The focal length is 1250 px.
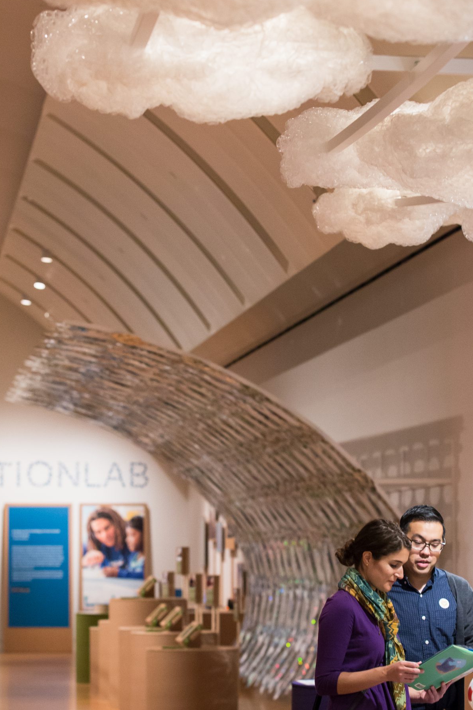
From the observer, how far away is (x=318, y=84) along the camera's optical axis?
360 centimetres

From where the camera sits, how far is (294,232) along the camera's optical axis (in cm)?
1137

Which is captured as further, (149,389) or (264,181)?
(149,389)

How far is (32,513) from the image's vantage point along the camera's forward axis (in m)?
23.2

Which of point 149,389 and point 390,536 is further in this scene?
point 149,389

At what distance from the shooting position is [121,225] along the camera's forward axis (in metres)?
15.4

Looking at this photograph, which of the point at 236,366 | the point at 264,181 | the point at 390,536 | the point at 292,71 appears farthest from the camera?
the point at 236,366

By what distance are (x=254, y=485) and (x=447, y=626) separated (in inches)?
394

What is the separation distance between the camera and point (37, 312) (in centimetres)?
2330

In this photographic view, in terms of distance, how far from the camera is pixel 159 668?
1048cm

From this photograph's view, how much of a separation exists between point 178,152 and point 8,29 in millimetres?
2028

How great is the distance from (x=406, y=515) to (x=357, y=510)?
6.31 m

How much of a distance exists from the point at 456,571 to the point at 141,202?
6.18 metres

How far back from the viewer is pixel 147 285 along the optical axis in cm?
1682

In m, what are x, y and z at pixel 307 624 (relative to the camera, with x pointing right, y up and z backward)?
(0.78, -2.98, -13.91)

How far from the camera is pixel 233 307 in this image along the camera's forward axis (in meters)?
14.6

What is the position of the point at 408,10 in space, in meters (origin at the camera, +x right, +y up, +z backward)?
(0.39, 0.78, -2.84)

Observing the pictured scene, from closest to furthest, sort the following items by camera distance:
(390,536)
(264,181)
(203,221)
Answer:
(390,536)
(264,181)
(203,221)

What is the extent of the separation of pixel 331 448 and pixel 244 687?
489cm

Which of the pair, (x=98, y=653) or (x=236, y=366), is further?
(x=236, y=366)

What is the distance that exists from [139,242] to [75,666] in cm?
611

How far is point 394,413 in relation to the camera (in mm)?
11219

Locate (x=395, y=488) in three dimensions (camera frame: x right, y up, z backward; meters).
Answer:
(1.40, -1.18, -11.07)
